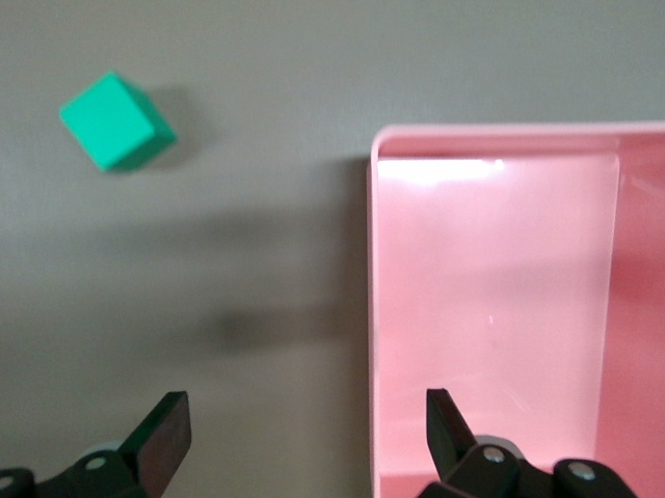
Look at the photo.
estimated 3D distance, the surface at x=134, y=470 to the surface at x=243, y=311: 24.9cm
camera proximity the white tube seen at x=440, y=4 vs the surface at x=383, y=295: No white tube visible
